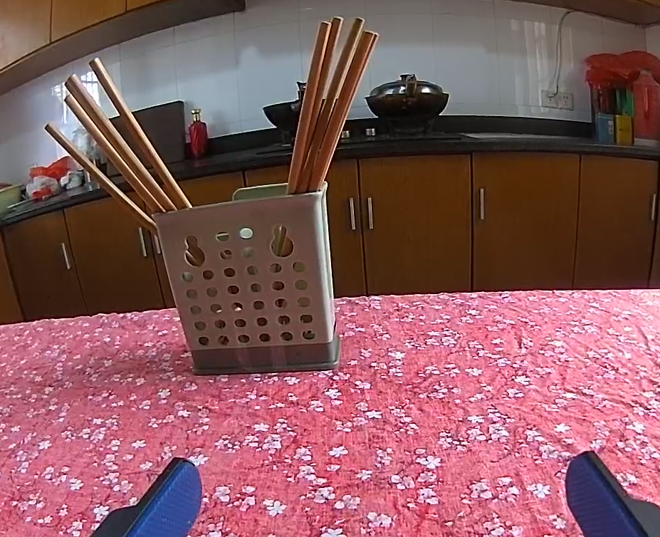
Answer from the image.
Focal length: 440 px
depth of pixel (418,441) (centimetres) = 25.7
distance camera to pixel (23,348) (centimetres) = 46.6
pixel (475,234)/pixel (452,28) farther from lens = pixel (452,28)
